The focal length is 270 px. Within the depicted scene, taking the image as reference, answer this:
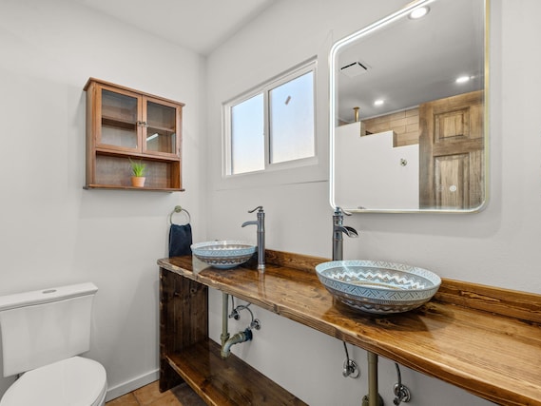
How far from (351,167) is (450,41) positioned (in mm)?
617

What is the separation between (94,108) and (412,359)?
1981 mm

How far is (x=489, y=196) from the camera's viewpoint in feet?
3.09

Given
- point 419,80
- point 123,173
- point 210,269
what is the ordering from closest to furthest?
point 419,80 < point 210,269 < point 123,173

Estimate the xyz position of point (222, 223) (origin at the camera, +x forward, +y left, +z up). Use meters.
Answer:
(2.19, 0.39, -0.17)

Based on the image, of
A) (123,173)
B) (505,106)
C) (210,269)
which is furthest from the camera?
(123,173)

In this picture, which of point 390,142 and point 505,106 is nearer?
point 505,106

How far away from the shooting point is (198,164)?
232cm

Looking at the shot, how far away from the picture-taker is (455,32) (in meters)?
1.03

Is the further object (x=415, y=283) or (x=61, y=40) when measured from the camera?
(x=61, y=40)

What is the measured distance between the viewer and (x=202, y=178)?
235cm

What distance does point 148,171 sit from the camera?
206 cm

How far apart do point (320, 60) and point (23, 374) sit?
2270 millimetres

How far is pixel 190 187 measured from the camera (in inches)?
89.2

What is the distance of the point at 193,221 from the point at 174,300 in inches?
24.8

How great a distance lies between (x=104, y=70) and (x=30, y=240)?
3.85ft

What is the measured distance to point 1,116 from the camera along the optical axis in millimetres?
1524

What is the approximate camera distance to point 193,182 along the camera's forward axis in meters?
2.29

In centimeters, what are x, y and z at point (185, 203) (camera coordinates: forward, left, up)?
(223, 69, -1)

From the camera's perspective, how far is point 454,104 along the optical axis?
1.02m

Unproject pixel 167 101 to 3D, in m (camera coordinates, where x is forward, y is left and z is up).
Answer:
(1.94, 0.72, 0.72)

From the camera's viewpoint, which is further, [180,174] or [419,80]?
[180,174]

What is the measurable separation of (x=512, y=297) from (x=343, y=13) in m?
1.41
